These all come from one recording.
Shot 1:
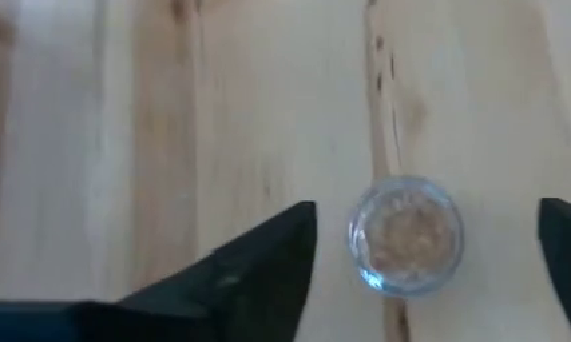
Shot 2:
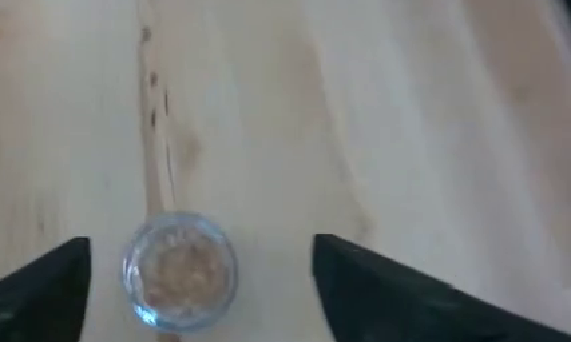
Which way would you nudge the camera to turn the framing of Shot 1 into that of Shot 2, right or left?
right
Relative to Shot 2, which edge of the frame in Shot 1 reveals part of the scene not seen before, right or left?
left
